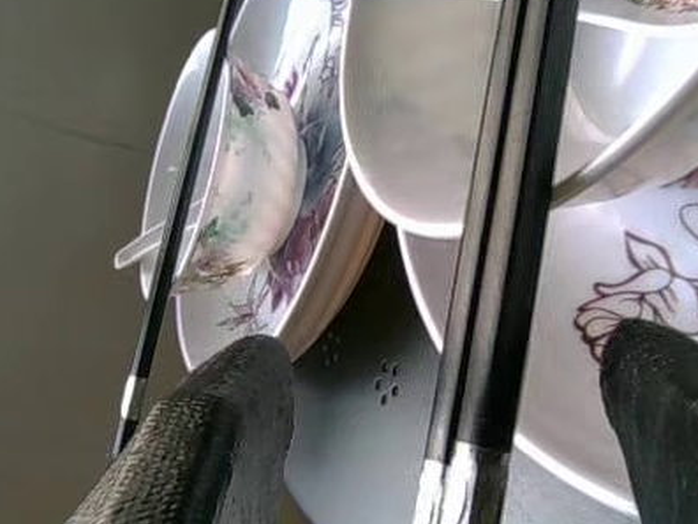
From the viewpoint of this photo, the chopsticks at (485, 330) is 0.096 m away.
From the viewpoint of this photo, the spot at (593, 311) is 0.157 m away.
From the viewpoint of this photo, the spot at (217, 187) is 0.298 m away.
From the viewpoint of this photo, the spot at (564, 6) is 0.108 m away.
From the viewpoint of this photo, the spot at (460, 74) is 0.183 m away.
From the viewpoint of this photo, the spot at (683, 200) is 0.147 m away.
